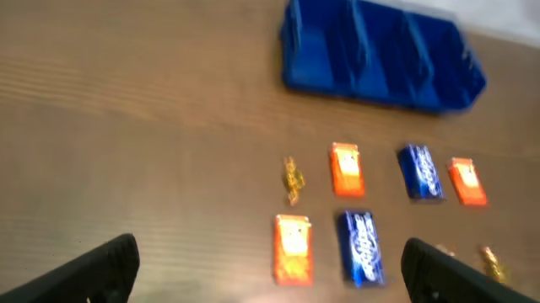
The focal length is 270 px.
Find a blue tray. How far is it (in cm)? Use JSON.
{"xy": [381, 54], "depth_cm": 47.8}
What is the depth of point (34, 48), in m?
0.34
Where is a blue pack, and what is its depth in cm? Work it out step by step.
Pixel: (359, 239)
Edge pixels: (355, 211), (365, 285)
Span in the image = sqrt((365 - 355)^2 + (285 - 211)^2) = 75 px
True span ≈ 7.7 cm
Distance = focal length * true span / span in the image = 270 * 7.7 / 75 = 27.7 cm
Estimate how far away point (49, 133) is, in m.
0.29
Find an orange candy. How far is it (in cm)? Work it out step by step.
Pixel: (467, 185)
Edge pixels: (457, 158), (475, 204)
Span in the image = sqrt((475 - 457)^2 + (204 - 158)^2) = 49 px
True span ≈ 7.3 cm
Distance = focal length * true span / span in the image = 270 * 7.3 / 49 = 40.2 cm
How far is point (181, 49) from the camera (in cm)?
39.2
